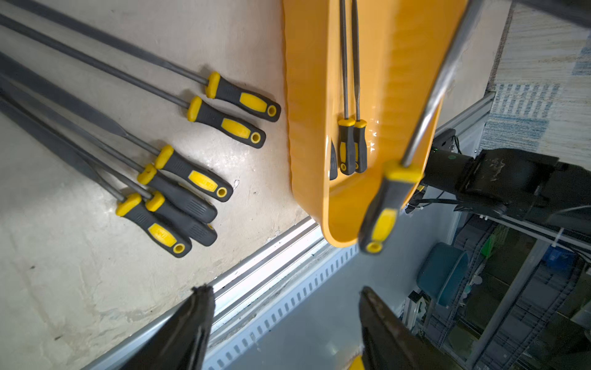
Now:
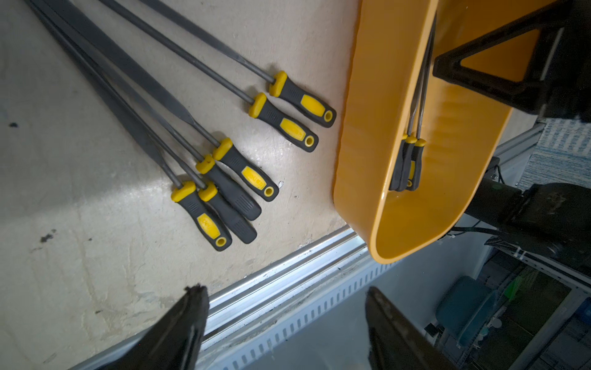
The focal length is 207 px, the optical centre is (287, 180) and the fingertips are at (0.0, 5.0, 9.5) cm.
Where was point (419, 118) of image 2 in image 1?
[356, 101]
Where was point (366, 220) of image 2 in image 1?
[319, 207]
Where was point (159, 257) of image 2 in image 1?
[116, 273]
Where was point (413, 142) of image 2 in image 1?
[352, 125]
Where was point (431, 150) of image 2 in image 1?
[383, 130]
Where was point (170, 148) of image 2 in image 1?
[105, 163]
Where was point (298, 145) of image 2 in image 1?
[245, 143]
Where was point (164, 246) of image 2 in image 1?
[120, 261]
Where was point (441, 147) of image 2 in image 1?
[392, 126]
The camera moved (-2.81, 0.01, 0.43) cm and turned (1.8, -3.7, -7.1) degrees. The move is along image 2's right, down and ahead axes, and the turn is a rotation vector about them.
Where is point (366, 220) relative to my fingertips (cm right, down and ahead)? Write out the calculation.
Match in image 1: (319, 207)
Lens distortion: small
Corrected for the turn = (319, 207) rotated by (-1.8, 3.7, 7.1) degrees = (329, 219)
Disparity in x = 329 - 366 = -37 px
Pixels from centre = 329 - 287 = 42 px
Depth = (focal length · move right - pixels from centre · move ahead) / disparity = (207 · (-2.81) - 42 · 0.43) / (-37) = (-581.67 - 18.06) / (-37) = -599.73 / (-37) = 16.2 cm
Right of the camera ≈ 6.1 cm
Down from the camera ≈ 3.0 cm
From the fingertips = (right, down, depth) - fingertips = (6.1, 3.0, 16.2) - (0.0, 5.0, 9.5) = (6.1, -2.0, 6.7) cm
Between the fingers? no
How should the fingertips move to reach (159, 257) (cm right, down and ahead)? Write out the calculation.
Match in image 1: (116, 273)
Lens distortion: small
Corrected for the turn = (116, 273) rotated by (-1.8, 3.7, 7.1) degrees = (125, 256)
Disparity in x = 125 - 159 = -34 px
Pixels from centre = 125 - 287 = -162 px
Depth = (focal length · move right - pixels from centre · move ahead) / disparity = (207 · (-2.81) - (-162) · 0.43) / (-34) = (-581.67 - (-69.66)) / (-34) = -512.01 / (-34) = 15.1 cm
Right of the camera ≈ -9.4 cm
Down from the camera ≈ 5.2 cm
From the fingertips = (right, down, depth) - fingertips = (-9.4, 5.2, 15.1) - (0.0, 5.0, 9.5) = (-9.4, 0.2, 5.6) cm
Between the fingers? no
